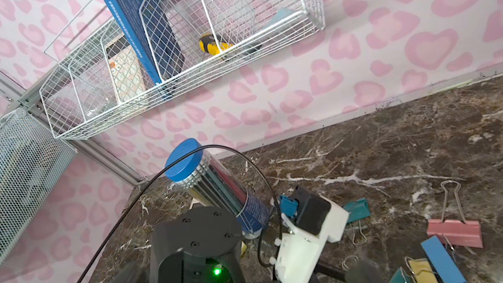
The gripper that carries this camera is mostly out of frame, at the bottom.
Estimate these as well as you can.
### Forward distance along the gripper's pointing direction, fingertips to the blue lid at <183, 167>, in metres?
0.278 m

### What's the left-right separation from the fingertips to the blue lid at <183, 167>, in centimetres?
left by 8.7 cm

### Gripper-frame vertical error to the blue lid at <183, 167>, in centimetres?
down by 16.0 cm

